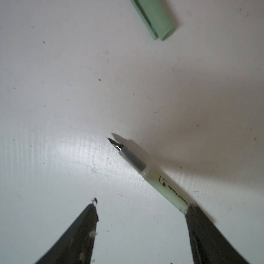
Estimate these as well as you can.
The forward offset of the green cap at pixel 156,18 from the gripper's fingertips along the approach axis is 6.4 cm.
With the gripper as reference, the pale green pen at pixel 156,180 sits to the right.
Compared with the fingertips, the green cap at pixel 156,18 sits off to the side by 1.2 cm to the right.
